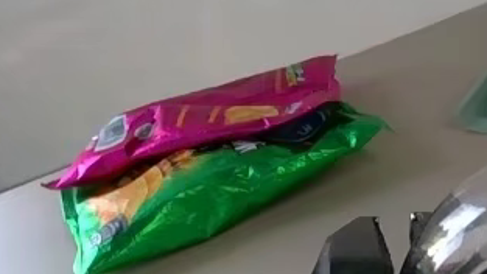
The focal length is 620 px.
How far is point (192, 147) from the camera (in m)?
0.39
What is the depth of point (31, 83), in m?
0.56
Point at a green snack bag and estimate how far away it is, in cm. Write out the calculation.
Position in the image: (167, 206)
Edge pixels: (73, 236), (376, 132)
Apparent size = √((376 - 73)² + (236 - 132)²) = 320 px
Real size ≈ 19.4 cm
Depth = focal length · real size / apparent size = 620 · 19.4 / 320 = 37.6 cm
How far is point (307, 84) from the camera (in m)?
0.45
